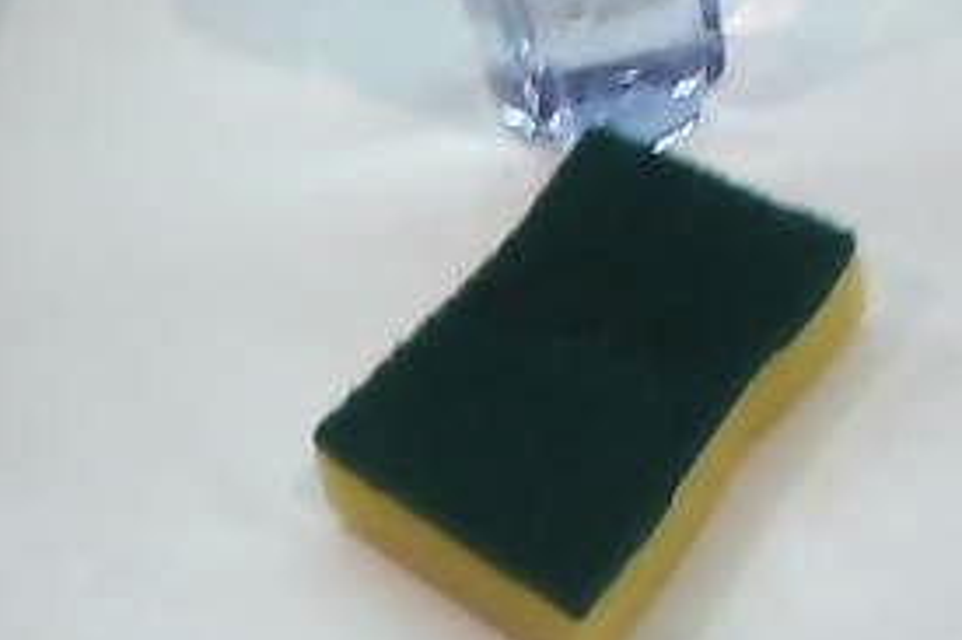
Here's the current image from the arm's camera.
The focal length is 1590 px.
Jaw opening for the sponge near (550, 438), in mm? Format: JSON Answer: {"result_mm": 67}
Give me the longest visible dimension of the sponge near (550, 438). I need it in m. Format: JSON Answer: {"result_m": 0.105}
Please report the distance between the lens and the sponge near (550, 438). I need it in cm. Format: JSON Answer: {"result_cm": 31.5}
